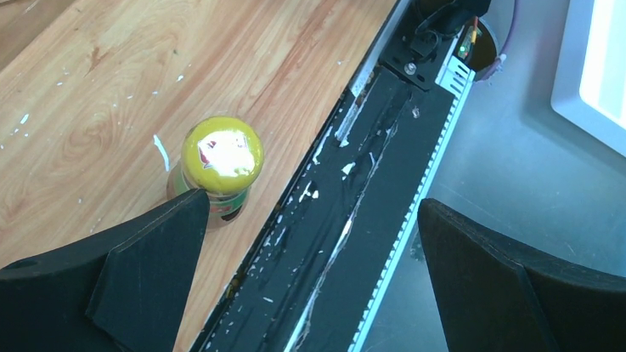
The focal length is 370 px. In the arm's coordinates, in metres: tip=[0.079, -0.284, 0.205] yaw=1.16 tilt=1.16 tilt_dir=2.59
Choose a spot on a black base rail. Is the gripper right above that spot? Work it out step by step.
Black base rail: pixel (354, 195)
Going straight down, the gripper lands at: (245, 229)
Gap right in the image ≈ 0.107 m
Gap up in the image ≈ 0.038 m
Image right, in the arm's axes = (cos(yaw), sin(yaw)) = (cos(1.16), sin(1.16)) = (0.399, 0.917)
Image up, in the arm's axes = (-sin(yaw), cos(yaw)) = (-0.917, 0.399)
Move = gap right × image right + gap up × image up = 0.107 × (0.399, 0.917) + 0.038 × (-0.917, 0.399) = (0.008, 0.113) m
Goal = tip + move = (0.079, -0.284) + (0.008, 0.113) = (0.087, -0.171) m
Length of the move = √(0.008² + 0.113²) = 0.113 m
Lined up (within 0.02 m)? 0.113 ≥ 0.02, so no
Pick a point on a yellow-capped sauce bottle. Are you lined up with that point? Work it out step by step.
Yellow-capped sauce bottle: pixel (219, 155)
Going straight down, the gripper lands at: (245, 229)
Gap right in the image ≈ -0.038 m
Gap up in the image ≈ 0.016 m
Image right, in the arm's axes = (cos(yaw), sin(yaw)) = (cos(1.16), sin(1.16)) = (0.399, 0.917)
Image up, in the arm's axes = (-sin(yaw), cos(yaw)) = (-0.917, 0.399)
Move = gap right × image right + gap up × image up = -0.038 × (0.399, 0.917) + 0.016 × (-0.917, 0.399) = (-0.030, -0.028) m
Goal = tip + move = (0.079, -0.284) + (-0.030, -0.028) = (0.049, -0.312) m
Length of the move = √((-0.030)² + (-0.028)²) = 0.041 m
Lined up (within 0.02 m)? 0.041 ≥ 0.02, so no
